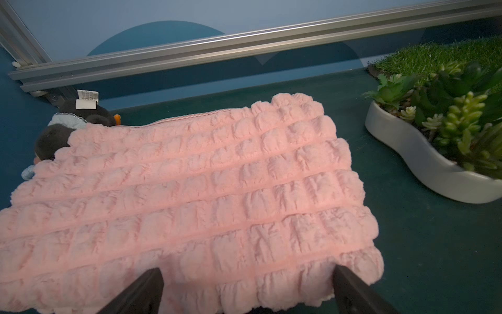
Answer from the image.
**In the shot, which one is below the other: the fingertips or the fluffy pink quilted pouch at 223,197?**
the fingertips

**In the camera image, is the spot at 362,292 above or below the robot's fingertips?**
below

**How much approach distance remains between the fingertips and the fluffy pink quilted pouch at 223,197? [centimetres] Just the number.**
3.9

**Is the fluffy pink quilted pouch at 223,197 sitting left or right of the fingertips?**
left

